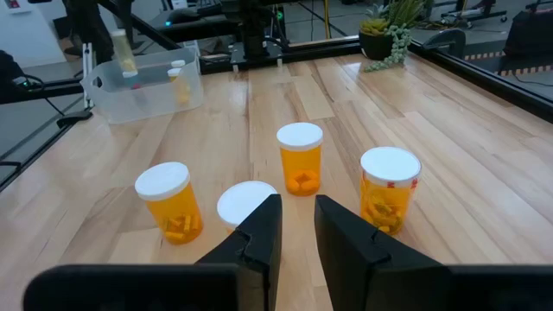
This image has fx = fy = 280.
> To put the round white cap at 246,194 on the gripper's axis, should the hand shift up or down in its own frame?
Go down.
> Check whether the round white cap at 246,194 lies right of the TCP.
no
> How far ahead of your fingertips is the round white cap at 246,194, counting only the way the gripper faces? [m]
0.087 m from the fingertips.
